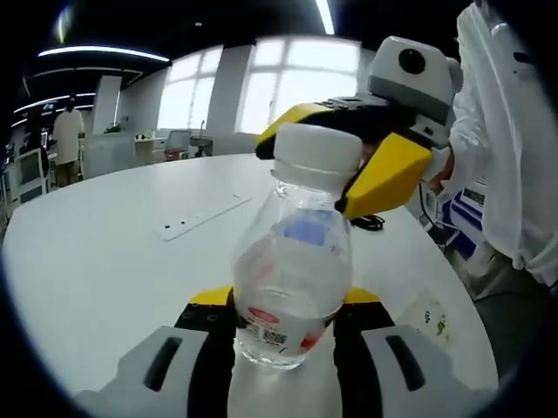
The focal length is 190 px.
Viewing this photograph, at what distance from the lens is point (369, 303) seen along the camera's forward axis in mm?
80

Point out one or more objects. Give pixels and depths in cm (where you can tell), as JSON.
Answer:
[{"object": "round white table", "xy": [113, 261]}, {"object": "flat white strip", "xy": [205, 218], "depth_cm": 35.1}, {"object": "red-and-white label", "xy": [264, 315], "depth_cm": 7.0}, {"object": "black cable", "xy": [370, 222]}, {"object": "white sleeve", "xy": [471, 138]}]

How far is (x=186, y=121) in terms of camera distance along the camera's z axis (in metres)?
3.004

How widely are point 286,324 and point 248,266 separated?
31 millimetres

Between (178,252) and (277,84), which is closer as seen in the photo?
(178,252)

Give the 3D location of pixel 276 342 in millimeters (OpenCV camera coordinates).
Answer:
(-4, 70, 76)

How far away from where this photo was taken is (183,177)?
59.1cm

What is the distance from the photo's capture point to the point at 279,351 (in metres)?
0.080

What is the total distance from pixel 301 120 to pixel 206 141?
3069mm

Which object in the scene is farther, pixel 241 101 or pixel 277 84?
pixel 241 101

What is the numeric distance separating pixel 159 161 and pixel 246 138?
146.8 centimetres

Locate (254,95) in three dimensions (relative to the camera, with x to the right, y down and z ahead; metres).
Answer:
(-0.470, -1.752, 2.470)

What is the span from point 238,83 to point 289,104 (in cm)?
99.4

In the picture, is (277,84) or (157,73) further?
(157,73)

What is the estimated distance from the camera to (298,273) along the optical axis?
0.065 meters

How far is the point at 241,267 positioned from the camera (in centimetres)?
7.4

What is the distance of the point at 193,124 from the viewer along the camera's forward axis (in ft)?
9.722

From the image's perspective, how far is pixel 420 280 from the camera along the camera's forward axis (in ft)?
0.823
